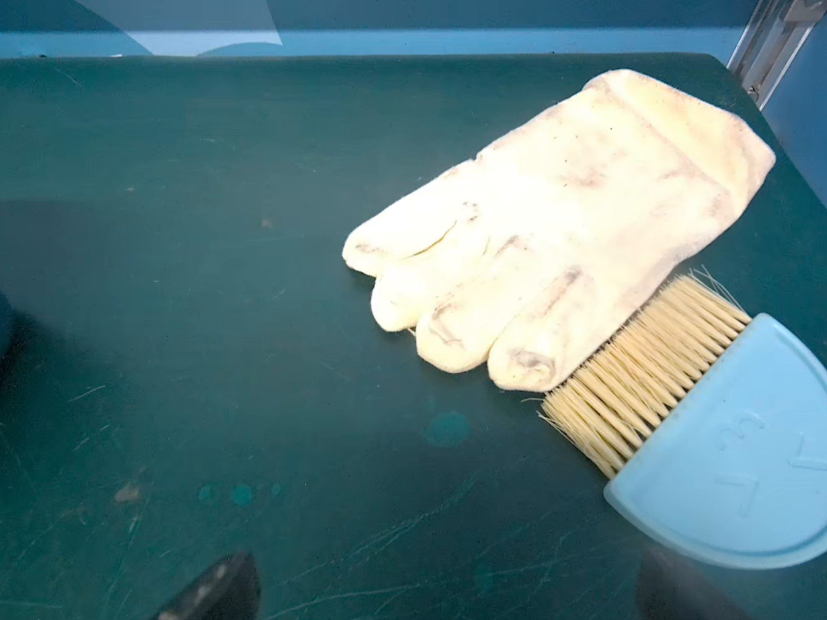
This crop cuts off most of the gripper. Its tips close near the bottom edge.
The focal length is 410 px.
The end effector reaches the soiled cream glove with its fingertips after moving 6.0 centimeters right, 4.7 centimeters up and 18.8 centimeters forward.
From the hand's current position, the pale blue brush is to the right.
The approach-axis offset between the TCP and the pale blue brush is 7.1 centimeters.
